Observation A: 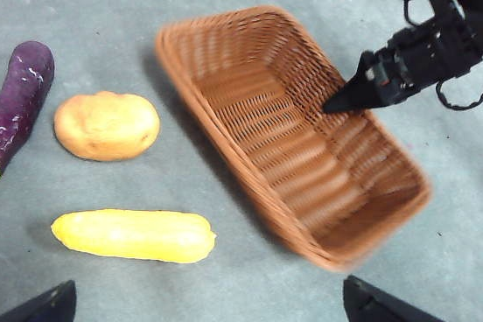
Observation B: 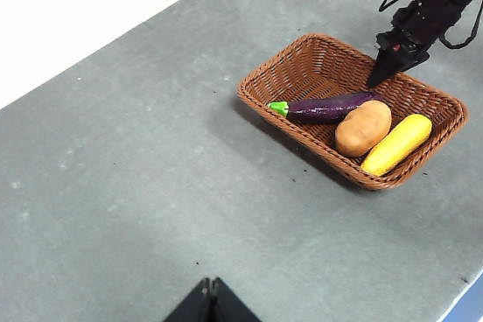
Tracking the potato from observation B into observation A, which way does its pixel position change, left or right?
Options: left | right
left
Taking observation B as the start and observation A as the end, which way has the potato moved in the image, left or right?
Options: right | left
left
